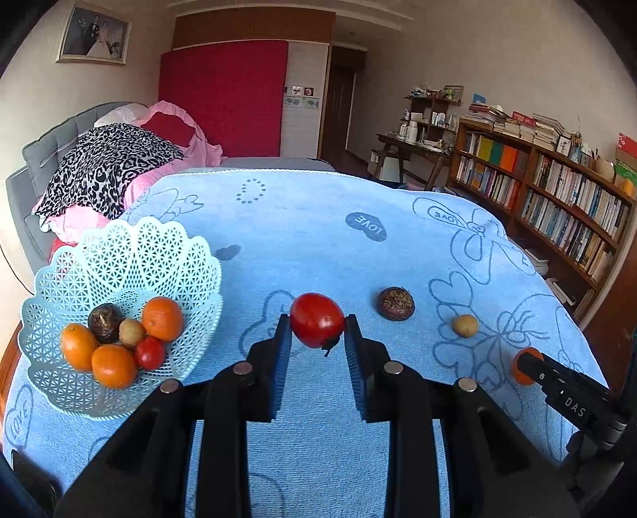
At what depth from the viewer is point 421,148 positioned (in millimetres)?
1918

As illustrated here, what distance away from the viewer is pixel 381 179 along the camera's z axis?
3056 mm

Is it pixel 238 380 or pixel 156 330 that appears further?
pixel 156 330

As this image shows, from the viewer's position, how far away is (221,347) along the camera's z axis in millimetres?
188

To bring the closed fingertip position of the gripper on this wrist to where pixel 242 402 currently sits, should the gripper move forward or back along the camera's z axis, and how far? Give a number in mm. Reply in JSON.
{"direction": "back", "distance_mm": 63}

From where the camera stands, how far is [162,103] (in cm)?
161.8

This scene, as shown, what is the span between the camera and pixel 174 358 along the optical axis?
0.16 m

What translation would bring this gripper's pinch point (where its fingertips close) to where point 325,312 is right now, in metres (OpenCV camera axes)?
(0.005, -0.010, -0.015)

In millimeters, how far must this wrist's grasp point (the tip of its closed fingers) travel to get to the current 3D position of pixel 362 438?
98

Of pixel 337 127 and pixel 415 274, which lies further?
pixel 337 127

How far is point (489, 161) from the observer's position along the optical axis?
1462 millimetres

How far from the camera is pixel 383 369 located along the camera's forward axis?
0.08 meters

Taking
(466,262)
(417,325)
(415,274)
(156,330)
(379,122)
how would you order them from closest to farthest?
(156,330) < (417,325) < (415,274) < (466,262) < (379,122)

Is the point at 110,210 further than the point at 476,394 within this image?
Yes

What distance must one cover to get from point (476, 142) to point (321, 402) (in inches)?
88.15

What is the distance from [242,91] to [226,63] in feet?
1.70

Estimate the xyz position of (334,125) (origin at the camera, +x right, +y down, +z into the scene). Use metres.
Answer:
(0.405, -3.053, 4.916)

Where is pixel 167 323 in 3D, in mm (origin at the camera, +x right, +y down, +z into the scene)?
(-119, 50, 166)

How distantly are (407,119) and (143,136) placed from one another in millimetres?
2756

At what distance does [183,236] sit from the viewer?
0.728 feet

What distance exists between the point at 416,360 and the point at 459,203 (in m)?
0.43

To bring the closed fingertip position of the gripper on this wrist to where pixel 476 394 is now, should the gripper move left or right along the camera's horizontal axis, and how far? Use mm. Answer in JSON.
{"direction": "right", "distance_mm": 52}

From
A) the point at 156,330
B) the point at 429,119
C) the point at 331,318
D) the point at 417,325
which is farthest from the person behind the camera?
the point at 429,119

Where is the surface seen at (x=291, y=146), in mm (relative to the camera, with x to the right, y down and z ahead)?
(-368, -1689, 3319)

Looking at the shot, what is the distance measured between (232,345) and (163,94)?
3.78 metres

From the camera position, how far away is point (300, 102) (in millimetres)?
3054

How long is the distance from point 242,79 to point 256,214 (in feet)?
10.78
